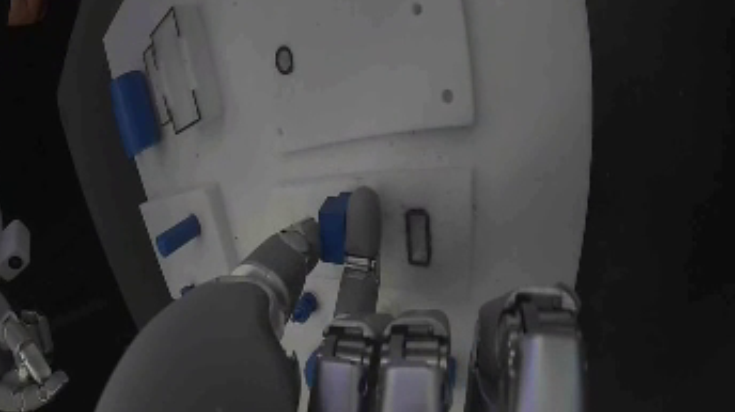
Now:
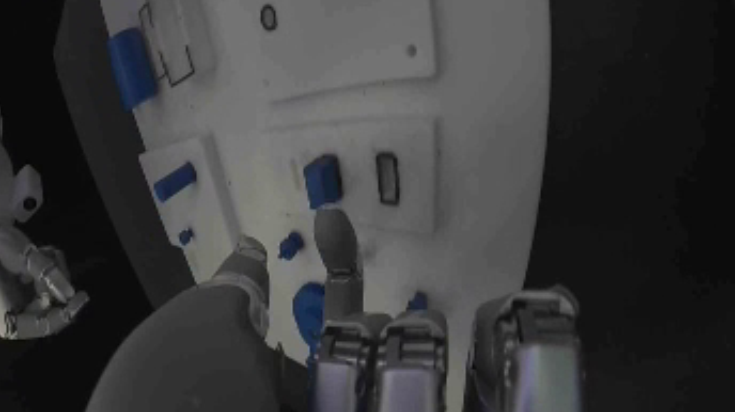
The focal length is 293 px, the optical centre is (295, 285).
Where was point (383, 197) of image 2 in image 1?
[412, 257]
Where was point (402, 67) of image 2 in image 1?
[436, 114]
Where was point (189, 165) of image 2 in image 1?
[193, 218]
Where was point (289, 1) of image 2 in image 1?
[308, 41]
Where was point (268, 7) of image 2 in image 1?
[284, 48]
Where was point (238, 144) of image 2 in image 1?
[247, 197]
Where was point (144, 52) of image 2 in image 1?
[147, 96]
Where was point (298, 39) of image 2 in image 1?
[317, 83]
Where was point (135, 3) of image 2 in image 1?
[139, 44]
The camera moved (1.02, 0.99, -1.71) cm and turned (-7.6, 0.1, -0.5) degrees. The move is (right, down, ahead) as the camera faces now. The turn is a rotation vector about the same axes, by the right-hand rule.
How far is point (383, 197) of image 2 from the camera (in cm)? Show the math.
Same point in image 1: (412, 257)
Lens distortion: too large to triangulate
Depth ≈ 15.5 cm
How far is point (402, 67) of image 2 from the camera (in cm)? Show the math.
Same point in image 1: (436, 114)
Lens distortion: too large to triangulate
Depth ≈ 11.3 cm
